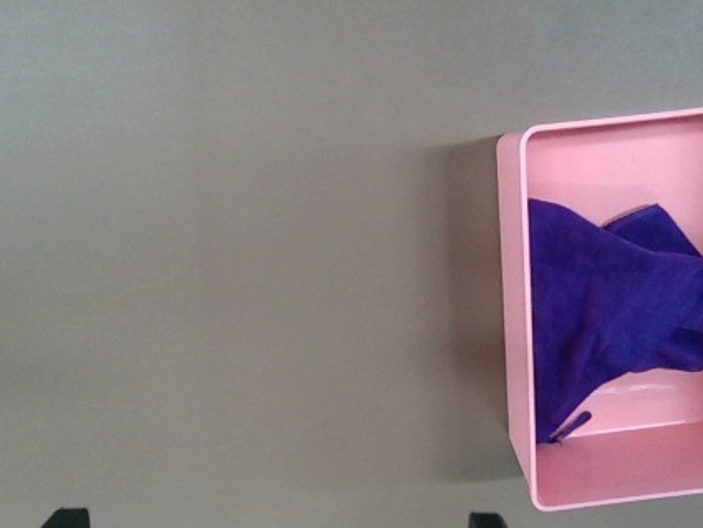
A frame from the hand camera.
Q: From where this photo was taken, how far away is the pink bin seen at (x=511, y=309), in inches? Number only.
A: 23
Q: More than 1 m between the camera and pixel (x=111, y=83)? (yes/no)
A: no
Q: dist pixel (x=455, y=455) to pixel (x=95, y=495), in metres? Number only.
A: 0.37
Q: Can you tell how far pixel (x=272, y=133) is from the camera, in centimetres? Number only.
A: 56
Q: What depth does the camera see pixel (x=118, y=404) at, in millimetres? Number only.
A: 607
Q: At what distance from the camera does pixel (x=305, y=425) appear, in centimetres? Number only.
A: 62
